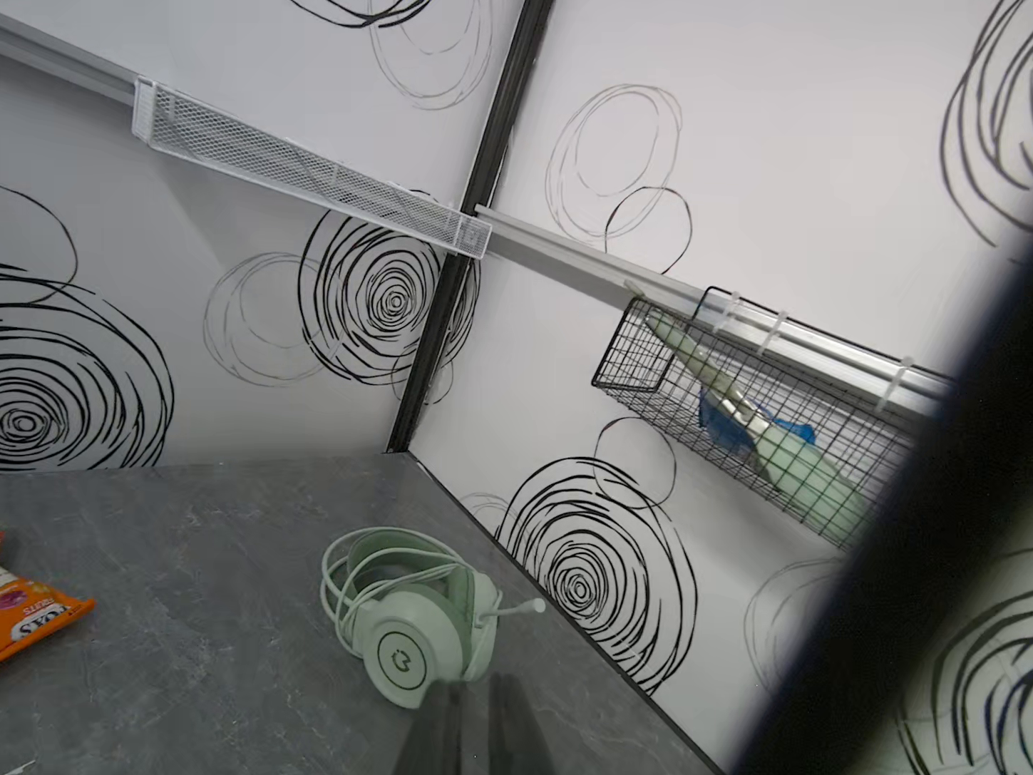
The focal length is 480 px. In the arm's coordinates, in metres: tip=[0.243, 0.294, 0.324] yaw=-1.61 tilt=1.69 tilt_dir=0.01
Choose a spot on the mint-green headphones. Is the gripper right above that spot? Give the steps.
Mint-green headphones: at (418, 637)
Going straight down, the gripper lands: below the picture
Offset right in the picture ≈ 0.038 m
Offset up in the picture ≈ 0.266 m
Picture right, in the arm's axes = (cos(yaw), sin(yaw)) = (cos(-1.61), sin(-1.61)) = (-0.039, -0.999)
Picture up, in the arm's axes = (-sin(yaw), cos(yaw)) = (0.999, -0.039)
Move = offset right × picture right + offset up × picture up = 0.038 × (-0.039, -0.999) + 0.266 × (0.999, -0.039) = (0.264, -0.048) m
Goal = tip + move = (0.243, 0.294) + (0.264, -0.048) = (0.507, 0.246) m
Distance to move = √(0.264² + (-0.048)²) = 0.268 m
Lined up (within 0.02 m)? 0.268 ≥ 0.02, so no
